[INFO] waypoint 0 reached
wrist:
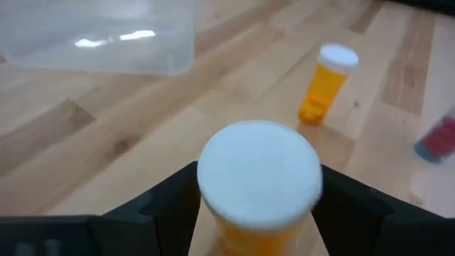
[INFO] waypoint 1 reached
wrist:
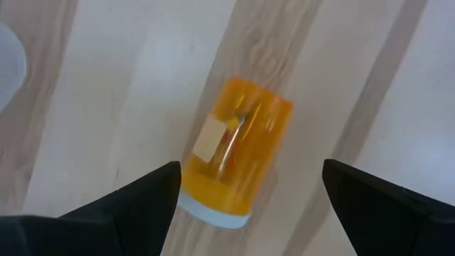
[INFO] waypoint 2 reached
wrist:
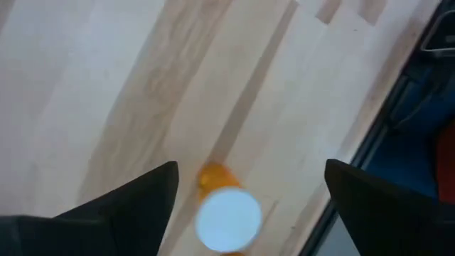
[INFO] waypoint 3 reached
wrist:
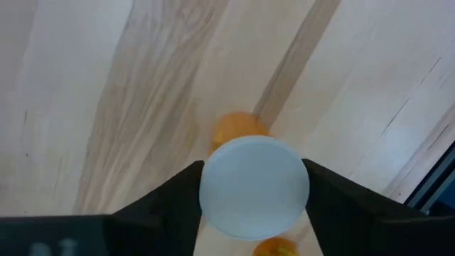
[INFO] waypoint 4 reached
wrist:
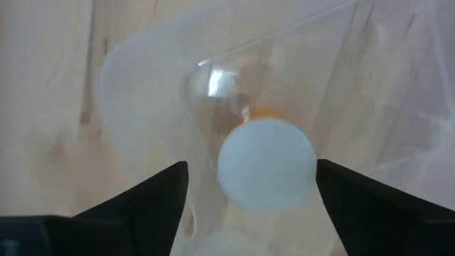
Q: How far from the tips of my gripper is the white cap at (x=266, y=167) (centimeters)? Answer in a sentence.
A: From the end effector fingertips to the white cap at (x=266, y=167) it is 1.8 cm.
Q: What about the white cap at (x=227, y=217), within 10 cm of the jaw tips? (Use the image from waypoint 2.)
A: yes
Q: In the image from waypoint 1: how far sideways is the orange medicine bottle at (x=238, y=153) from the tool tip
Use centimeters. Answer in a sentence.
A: Measured sideways from the fingers, the position of the orange medicine bottle at (x=238, y=153) is 0.5 cm left.
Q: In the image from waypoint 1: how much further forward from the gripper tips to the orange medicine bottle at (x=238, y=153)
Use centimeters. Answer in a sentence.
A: Projected onto the approach axis, the distance from the fingertips to the orange medicine bottle at (x=238, y=153) comes to 1.6 cm.
